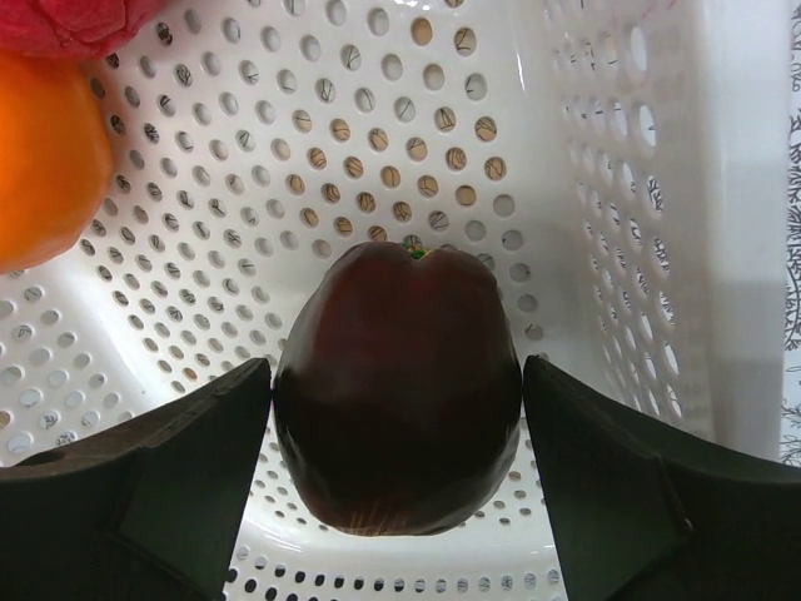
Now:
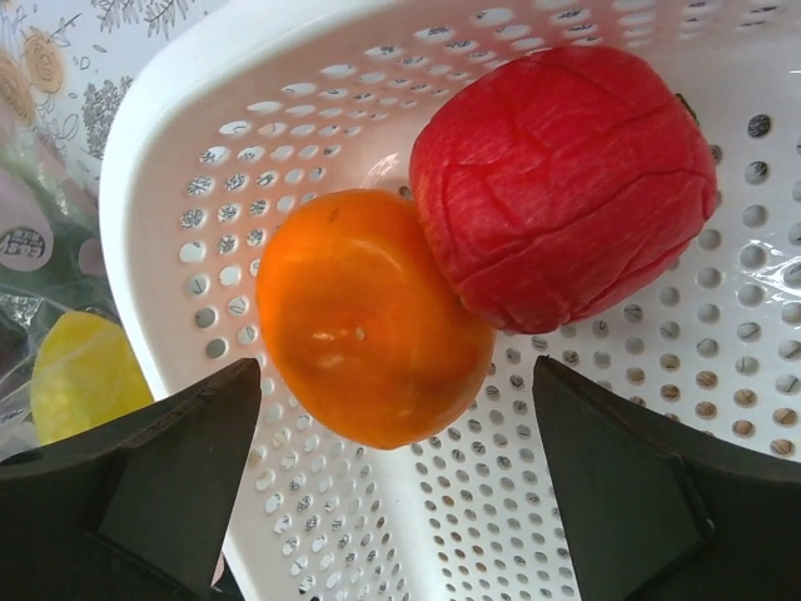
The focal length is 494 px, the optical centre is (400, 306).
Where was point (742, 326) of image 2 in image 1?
[342, 52]
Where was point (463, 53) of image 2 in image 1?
out of view
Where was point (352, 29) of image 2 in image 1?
out of view
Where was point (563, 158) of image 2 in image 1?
out of view
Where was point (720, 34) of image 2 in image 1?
out of view
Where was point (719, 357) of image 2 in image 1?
[338, 98]
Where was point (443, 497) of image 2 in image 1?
[185, 371]
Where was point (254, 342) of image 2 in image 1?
out of view
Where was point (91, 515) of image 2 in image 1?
on the gripper
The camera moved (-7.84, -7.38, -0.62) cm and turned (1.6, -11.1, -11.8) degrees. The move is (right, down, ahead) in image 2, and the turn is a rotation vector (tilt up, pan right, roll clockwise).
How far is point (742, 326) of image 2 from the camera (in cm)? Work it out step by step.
Match in image 1: (342, 52)
Lens distortion: small
Without the rotation = (342, 52) rotated by (-1.6, 11.1, 11.8) degrees = (489, 71)
Disparity in y = 71 - 326 = -255 px
Pixels from centre = 71 - 306 = -235 px
Depth = (focal length * move down - pixels from centre * move ahead) / disparity = (494 * (-7.38) - (-235) * (-0.62)) / (-255) = (-3645.72 - 145.7) / (-255) = -3791.42 / (-255) = 14.9 cm
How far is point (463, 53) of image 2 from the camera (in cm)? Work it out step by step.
Match in image 1: out of view, so can't triangulate
Depth by eye: about 10.4 cm
